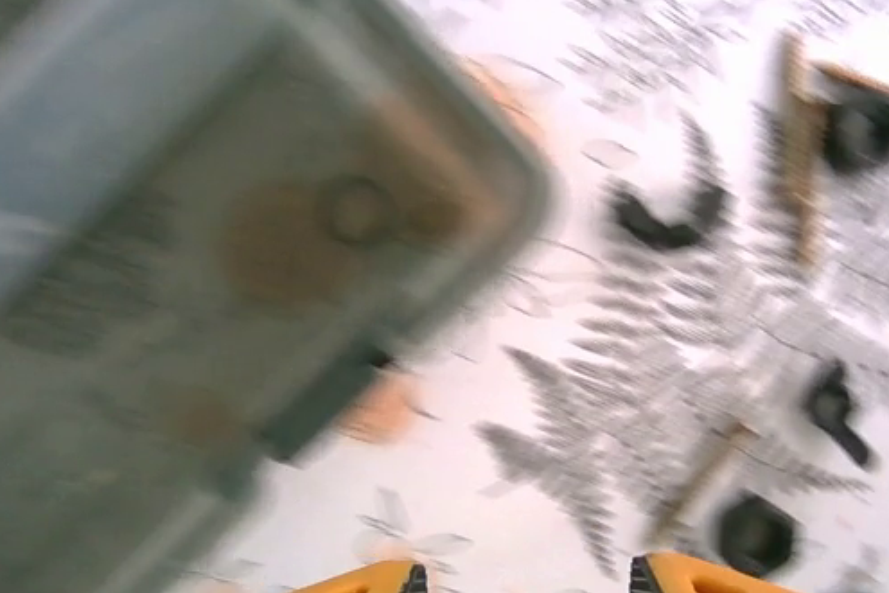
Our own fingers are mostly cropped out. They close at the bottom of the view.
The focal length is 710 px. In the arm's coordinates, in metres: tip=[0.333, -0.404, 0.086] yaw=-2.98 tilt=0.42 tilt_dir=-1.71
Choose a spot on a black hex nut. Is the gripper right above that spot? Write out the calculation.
Black hex nut: at (751, 534)
Going straight down, the gripper lands at: (488, 465)
Gap right in the image ≈ 0.063 m
Gap up in the image ≈ -0.019 m
Image right, in the arm's axes = (cos(yaw), sin(yaw)) = (cos(-2.98), sin(-2.98)) = (-0.987, -0.161)
Image up, in the arm's axes = (-sin(yaw), cos(yaw)) = (0.161, -0.987)
Move = gap right × image right + gap up × image up = 0.063 × (-0.987, -0.161) + (-0.019) × (0.161, -0.987) = (-0.065, 0.009) m
Target = tip + move = (0.333, -0.404) + (-0.065, 0.009) = (0.268, -0.395) m
Length of the move = √((-0.065)² + 0.009²) = 0.066 m
Lined up (within 0.02 m)? 0.066 ≥ 0.02, so no
